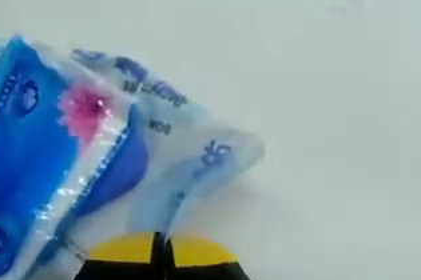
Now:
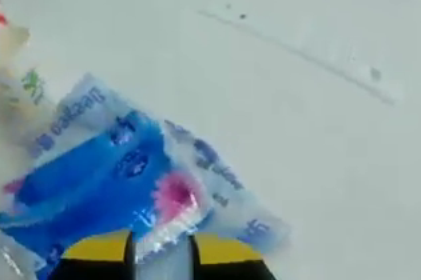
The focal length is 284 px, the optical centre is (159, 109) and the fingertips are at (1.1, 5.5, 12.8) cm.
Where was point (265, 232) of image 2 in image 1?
[228, 155]
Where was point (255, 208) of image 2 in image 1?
[209, 125]
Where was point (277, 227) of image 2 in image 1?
[243, 143]
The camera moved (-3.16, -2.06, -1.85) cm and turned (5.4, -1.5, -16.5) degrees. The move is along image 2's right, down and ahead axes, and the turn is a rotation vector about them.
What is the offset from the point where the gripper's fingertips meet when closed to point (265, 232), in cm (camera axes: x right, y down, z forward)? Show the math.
In image 1: (228, 155)
Lens distortion: too large to triangulate
Depth ≈ 17.0 cm
Right of the camera ≈ 7.2 cm
Down from the camera ≈ 8.3 cm
Offset = (right, down, depth) - fingertips = (7.2, 8.3, 17.0) - (1.1, 5.5, 12.8) = (6.1, 2.8, 4.2) cm
Between the fingers? no
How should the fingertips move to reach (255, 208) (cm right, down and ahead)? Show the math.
In image 1: (209, 125)
Lens distortion: too large to triangulate
Depth ≈ 19.0 cm
Right of the camera ≈ 7.1 cm
Down from the camera ≈ 7.2 cm
Offset = (right, down, depth) - fingertips = (7.1, 7.2, 19.0) - (1.1, 5.5, 12.8) = (6.0, 1.7, 6.2) cm
Between the fingers? no
